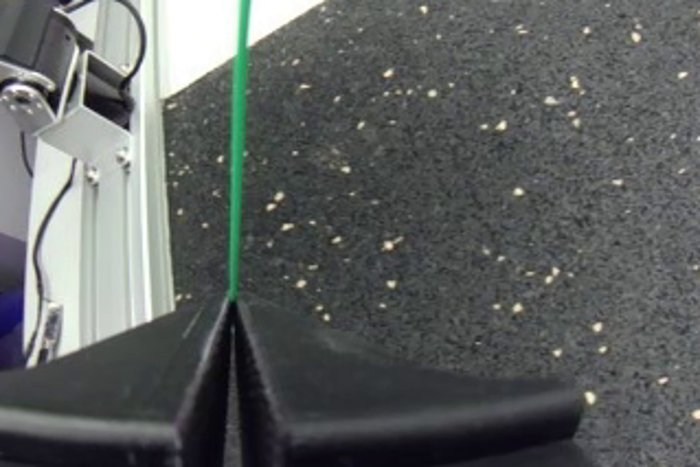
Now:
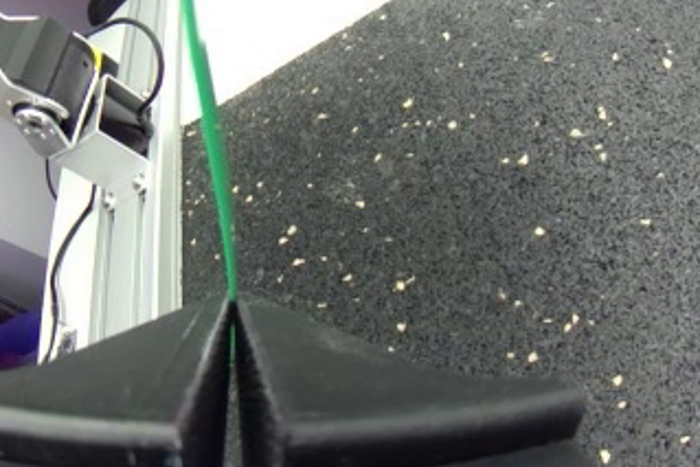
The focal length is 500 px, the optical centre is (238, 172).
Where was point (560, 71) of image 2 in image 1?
[534, 43]
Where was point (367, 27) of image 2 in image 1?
[345, 0]
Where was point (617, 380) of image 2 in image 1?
[597, 327]
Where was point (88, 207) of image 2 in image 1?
[69, 182]
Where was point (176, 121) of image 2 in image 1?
[156, 95]
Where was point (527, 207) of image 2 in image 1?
[506, 169]
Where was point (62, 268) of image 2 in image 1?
[44, 244]
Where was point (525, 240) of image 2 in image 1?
[505, 199]
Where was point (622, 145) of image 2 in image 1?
[593, 112]
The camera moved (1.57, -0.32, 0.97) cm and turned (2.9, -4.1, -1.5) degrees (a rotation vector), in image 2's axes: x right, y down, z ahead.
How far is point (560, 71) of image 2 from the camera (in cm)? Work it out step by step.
Same point in image 1: (534, 43)
Lens distortion: too large to triangulate
Depth by eye ~ 22.8 cm
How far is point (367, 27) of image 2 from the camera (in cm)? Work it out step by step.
Same point in image 1: (345, 0)
Lens distortion: too large to triangulate
Depth by eye ~ 34.3 cm
